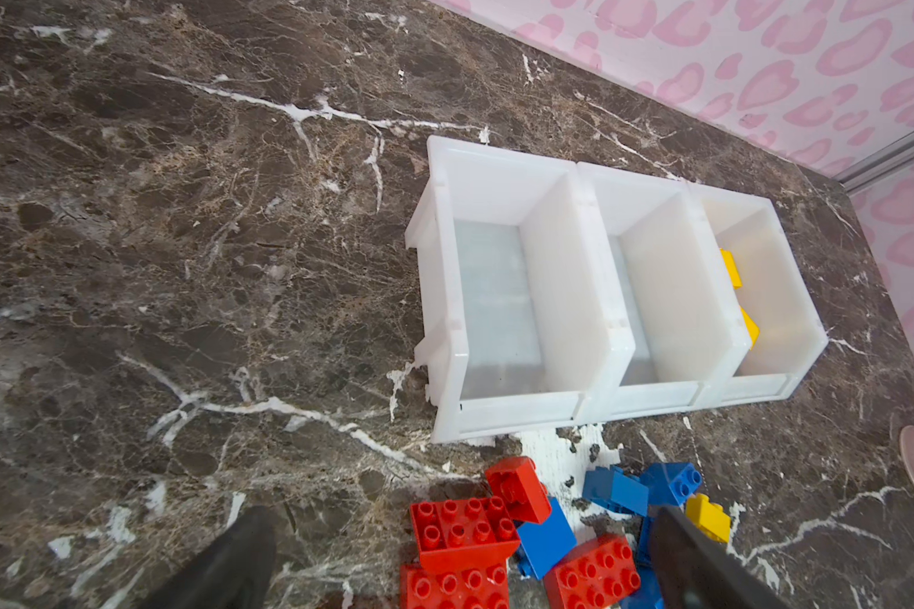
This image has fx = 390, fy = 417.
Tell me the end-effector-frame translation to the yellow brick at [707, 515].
right: 0.200 m, down: 0.197 m and forward: 0.147 m
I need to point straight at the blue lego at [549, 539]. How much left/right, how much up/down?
right: 0.059 m and down: 0.161 m
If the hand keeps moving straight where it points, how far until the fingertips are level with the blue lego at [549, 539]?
0.104 m
